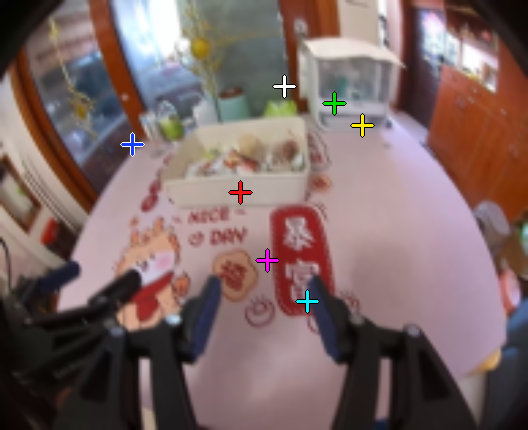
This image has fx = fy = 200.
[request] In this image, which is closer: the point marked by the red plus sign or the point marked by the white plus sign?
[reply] The point marked by the red plus sign
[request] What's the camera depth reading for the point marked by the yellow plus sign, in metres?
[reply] ~0.535 m
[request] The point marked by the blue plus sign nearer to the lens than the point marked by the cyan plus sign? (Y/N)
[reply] N
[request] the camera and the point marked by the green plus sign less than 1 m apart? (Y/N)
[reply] Y
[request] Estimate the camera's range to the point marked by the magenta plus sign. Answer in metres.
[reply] ~0.338 m
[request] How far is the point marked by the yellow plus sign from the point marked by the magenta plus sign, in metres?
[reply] ~0.533 m
